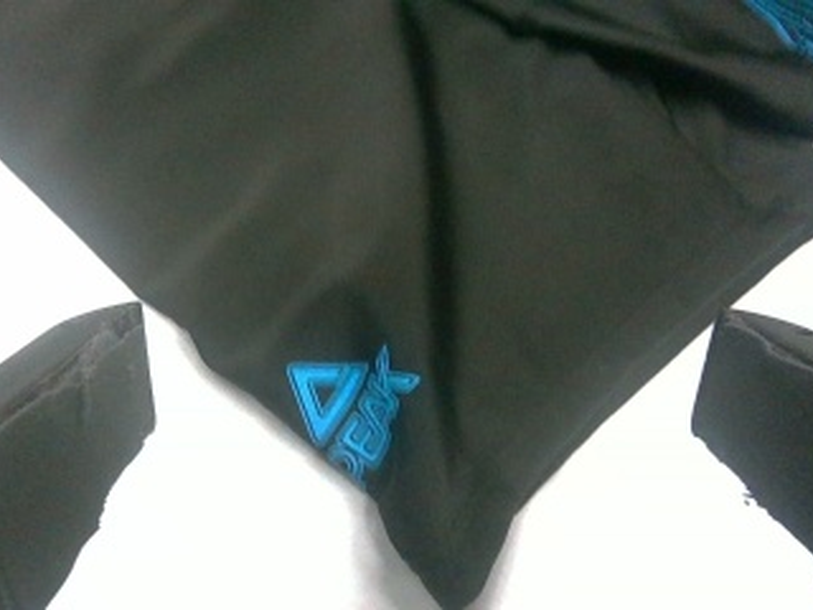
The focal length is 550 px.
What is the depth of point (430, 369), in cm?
13.6
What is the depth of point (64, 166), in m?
0.173
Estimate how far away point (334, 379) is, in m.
0.137
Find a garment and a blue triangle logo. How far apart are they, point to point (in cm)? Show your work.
Garment: at (443, 199), depth ≈ 17.0 cm
Blue triangle logo: at (316, 377), depth ≈ 13.8 cm
Offset in the image plane ≈ 6.2 cm
Depth offset = 17.0 - 13.8 = 3.2 cm
Total distance = √(offset in the image plane² + depth offset²) = √(6.2² + 3.2²) = 7.0 cm
